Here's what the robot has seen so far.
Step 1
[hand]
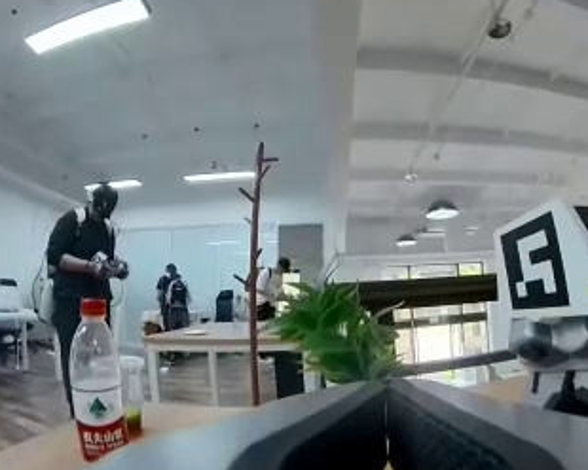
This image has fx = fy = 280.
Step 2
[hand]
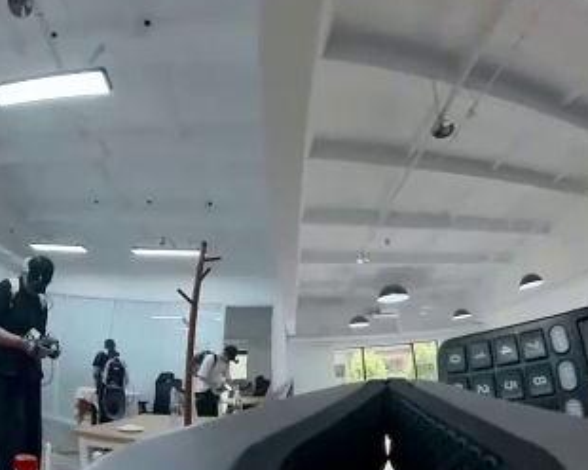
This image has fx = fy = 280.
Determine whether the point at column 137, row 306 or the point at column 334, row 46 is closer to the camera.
The point at column 334, row 46.
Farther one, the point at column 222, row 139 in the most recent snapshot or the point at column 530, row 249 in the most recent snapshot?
The point at column 530, row 249 in the most recent snapshot.
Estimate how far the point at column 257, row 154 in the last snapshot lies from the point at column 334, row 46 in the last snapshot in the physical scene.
188 cm.
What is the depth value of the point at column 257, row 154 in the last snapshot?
393 cm.
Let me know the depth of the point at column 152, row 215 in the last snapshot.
535 cm.
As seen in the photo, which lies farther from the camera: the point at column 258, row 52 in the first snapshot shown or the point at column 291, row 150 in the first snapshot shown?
The point at column 291, row 150 in the first snapshot shown.
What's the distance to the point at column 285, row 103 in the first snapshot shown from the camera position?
429 cm.
